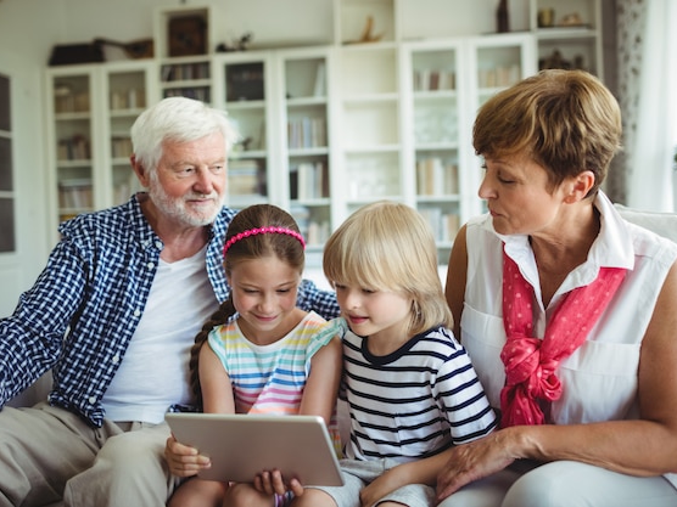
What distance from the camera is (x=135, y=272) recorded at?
1.71 meters

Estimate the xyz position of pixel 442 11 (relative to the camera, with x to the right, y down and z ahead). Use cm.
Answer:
(81, -189, 521)

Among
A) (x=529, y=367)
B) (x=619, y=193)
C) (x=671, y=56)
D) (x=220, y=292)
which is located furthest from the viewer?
(x=619, y=193)

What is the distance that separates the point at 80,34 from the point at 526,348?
18.3 feet

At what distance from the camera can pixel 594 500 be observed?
3.55 feet

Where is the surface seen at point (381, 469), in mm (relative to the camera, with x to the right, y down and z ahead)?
(86, 433, 1335)

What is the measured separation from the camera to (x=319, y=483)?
1218 millimetres

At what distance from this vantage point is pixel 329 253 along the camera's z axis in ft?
4.32

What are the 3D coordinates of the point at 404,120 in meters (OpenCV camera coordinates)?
(0.50, -1.00, 5.03)

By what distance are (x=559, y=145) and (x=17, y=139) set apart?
16.6ft

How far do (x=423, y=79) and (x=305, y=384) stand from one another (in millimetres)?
4024

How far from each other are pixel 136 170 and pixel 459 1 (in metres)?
4.01

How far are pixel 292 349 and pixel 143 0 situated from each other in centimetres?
499

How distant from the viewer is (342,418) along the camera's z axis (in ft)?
5.36

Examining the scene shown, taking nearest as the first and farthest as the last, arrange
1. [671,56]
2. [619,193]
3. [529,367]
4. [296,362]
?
[529,367]
[296,362]
[671,56]
[619,193]

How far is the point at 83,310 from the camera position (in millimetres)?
1685

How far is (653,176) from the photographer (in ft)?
12.9

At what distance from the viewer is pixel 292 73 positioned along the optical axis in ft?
17.4

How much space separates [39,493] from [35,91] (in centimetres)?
475

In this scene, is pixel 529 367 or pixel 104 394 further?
pixel 104 394

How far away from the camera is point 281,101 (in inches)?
205

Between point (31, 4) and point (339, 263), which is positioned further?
point (31, 4)

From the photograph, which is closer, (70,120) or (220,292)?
(220,292)
